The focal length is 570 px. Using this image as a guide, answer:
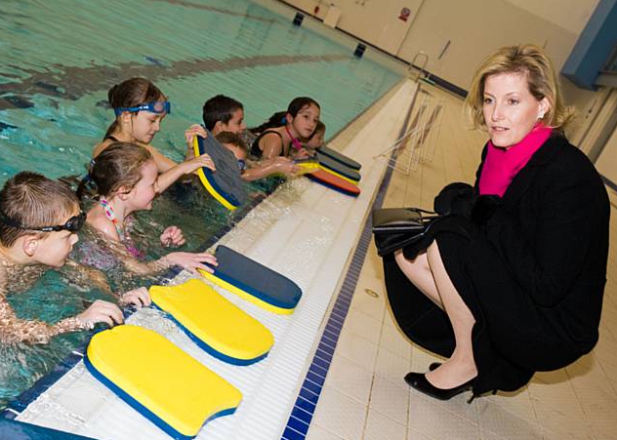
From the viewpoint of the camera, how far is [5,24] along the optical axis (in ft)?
16.9

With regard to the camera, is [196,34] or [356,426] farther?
[196,34]

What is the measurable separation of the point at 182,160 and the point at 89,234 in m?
2.04

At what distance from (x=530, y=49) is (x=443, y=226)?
77cm

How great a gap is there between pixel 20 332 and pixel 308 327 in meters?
1.22

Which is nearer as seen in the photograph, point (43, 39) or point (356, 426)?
point (356, 426)

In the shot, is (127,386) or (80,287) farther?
(80,287)

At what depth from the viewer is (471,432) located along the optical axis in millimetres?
2434

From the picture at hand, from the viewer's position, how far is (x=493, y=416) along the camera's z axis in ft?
8.67

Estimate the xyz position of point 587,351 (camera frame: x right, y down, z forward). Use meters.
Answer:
(1.11, 0.53, 2.26)

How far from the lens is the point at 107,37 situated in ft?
21.4

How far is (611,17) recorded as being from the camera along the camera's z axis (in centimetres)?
1804

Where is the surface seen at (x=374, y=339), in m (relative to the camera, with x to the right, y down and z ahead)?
(0.33, 0.59, 2.82)

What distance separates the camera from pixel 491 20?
71.6ft

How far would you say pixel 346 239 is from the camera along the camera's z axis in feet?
12.4

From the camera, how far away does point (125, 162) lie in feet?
7.84

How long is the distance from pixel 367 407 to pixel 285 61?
399 inches

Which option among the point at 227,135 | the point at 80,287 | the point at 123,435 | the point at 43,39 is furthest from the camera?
the point at 43,39

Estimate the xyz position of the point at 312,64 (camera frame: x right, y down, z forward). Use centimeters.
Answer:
(10, -366, 1333)

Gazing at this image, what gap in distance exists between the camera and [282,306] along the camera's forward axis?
2.51 m

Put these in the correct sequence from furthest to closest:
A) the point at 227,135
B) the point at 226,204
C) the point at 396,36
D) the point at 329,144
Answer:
1. the point at 396,36
2. the point at 329,144
3. the point at 227,135
4. the point at 226,204

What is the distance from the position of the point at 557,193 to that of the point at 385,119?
799cm

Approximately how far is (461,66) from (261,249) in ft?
72.1
